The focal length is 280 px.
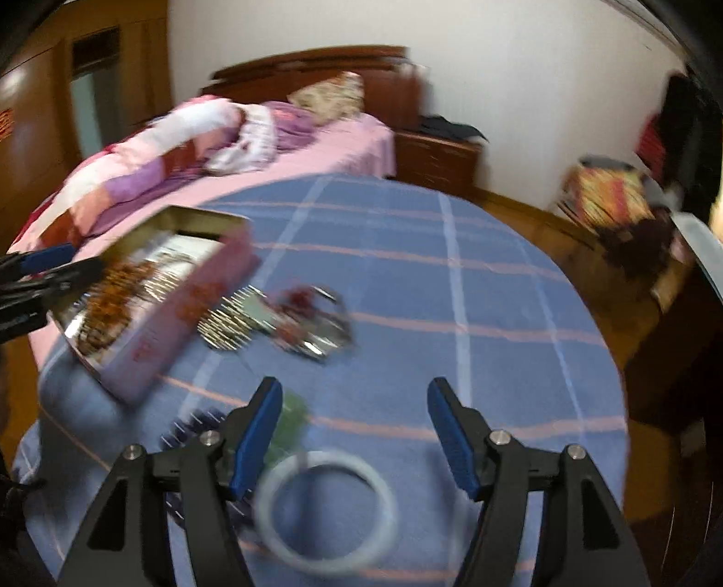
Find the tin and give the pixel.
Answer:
(152,295)

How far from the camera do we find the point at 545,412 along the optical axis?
6.04 inches

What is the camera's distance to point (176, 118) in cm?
72.5

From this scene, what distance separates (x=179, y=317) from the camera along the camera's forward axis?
185 mm

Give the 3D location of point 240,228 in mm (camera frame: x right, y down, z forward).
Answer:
(-109, -60, 235)

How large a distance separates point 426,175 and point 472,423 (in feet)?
5.751

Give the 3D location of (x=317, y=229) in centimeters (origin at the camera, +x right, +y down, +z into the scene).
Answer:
(-5.1, -7.4, 31.7)

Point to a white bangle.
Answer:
[327,509]

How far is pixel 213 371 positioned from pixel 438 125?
1904mm

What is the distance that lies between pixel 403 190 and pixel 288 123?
1.020m

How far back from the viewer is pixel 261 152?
37.47 inches

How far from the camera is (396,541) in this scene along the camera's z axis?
104 mm

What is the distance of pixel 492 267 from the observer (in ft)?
0.896

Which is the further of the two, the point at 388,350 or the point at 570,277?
the point at 570,277

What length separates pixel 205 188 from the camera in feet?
2.707

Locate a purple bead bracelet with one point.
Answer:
(194, 428)

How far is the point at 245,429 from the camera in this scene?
0.076 metres

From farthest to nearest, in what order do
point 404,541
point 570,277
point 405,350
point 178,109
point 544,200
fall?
point 544,200, point 570,277, point 178,109, point 405,350, point 404,541

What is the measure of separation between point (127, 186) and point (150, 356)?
3.034 ft

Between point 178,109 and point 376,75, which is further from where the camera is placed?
point 376,75
